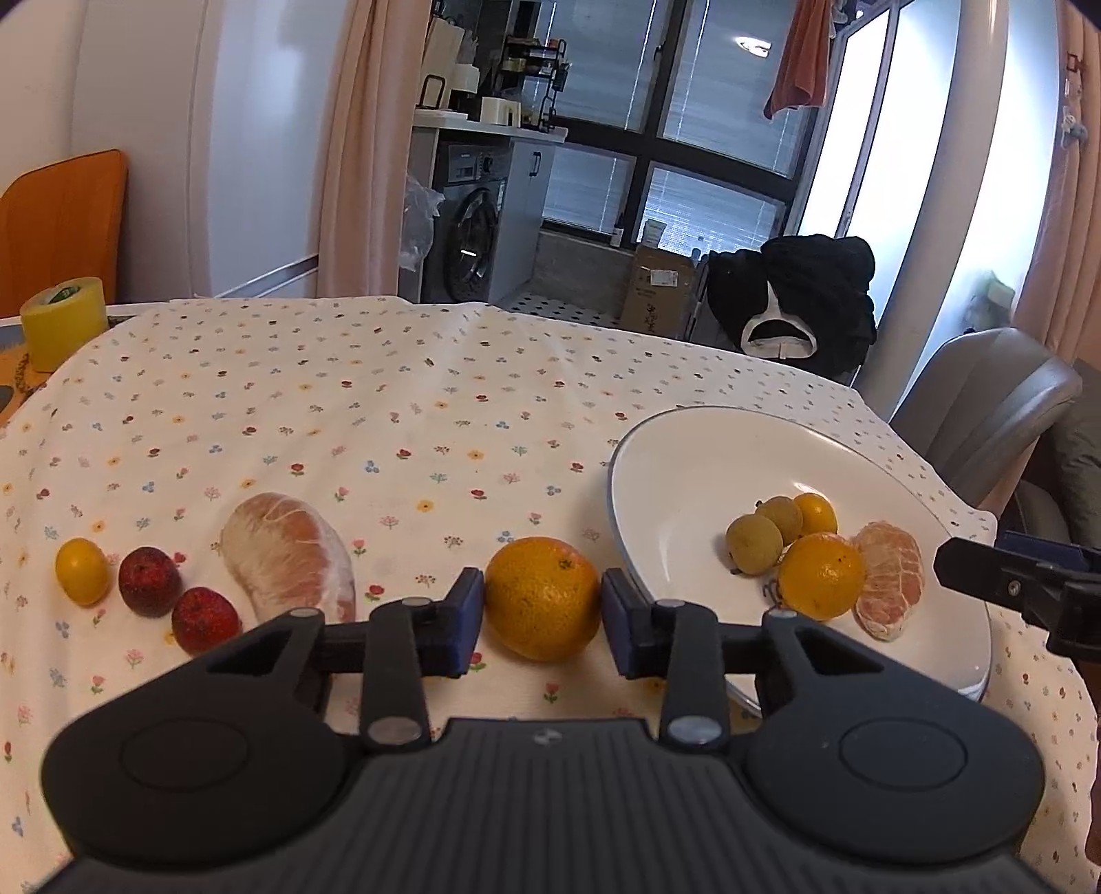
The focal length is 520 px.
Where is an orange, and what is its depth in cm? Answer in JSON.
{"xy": [543, 597], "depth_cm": 13.5}
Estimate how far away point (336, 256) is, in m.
1.00
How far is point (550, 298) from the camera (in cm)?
270.2
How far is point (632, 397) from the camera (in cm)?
35.0
